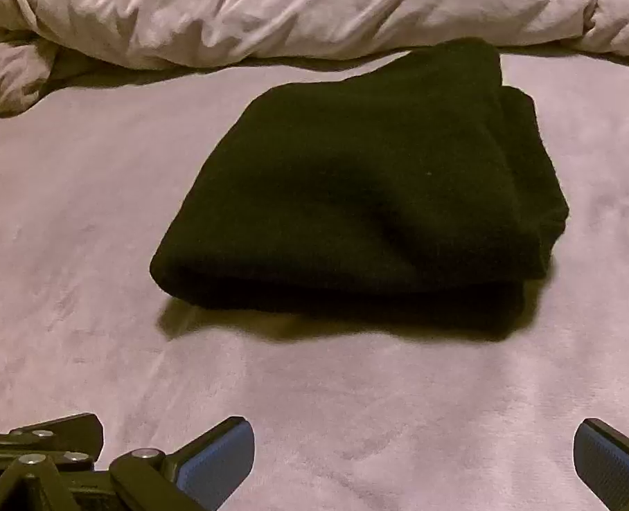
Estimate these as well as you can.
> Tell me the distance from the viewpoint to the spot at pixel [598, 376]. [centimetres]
29.1 centimetres
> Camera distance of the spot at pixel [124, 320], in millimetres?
394 millimetres
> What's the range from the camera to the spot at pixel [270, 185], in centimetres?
36.0 centimetres
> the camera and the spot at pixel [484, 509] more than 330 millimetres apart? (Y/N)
N
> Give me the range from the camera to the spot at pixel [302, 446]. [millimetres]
292 millimetres
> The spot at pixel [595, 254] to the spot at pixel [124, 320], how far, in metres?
0.381 metres
